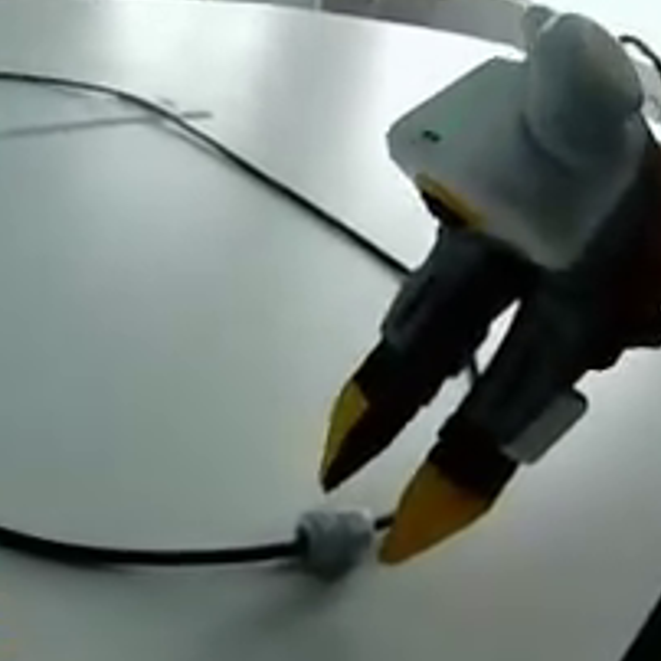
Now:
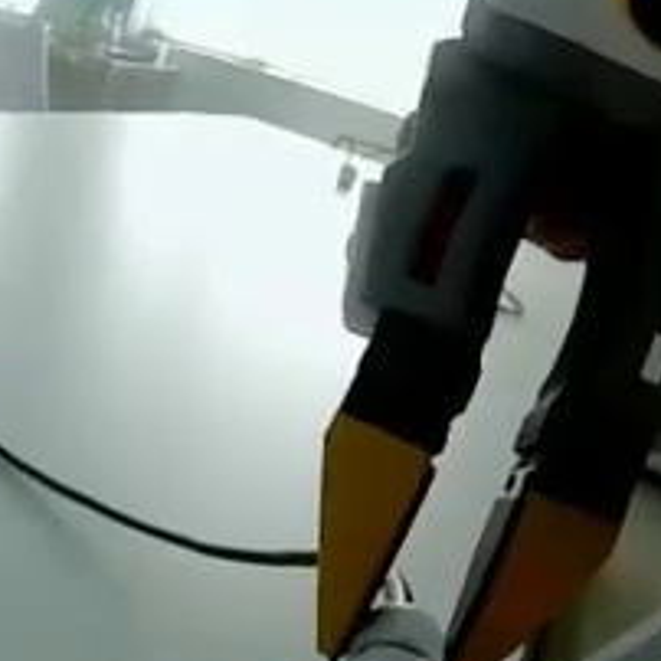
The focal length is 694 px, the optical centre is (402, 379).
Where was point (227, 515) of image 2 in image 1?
hidden
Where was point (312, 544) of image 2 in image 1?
hidden
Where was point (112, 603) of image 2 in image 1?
hidden
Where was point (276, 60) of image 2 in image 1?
out of view
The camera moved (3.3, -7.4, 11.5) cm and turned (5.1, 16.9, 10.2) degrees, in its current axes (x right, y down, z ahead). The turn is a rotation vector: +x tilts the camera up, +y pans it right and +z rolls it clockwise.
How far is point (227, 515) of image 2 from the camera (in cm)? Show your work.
Match in image 1: hidden, so can't triangulate
Depth ≈ 39.1 cm
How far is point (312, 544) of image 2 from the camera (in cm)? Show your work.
Match in image 1: hidden, so can't triangulate
Depth ≈ 39.4 cm
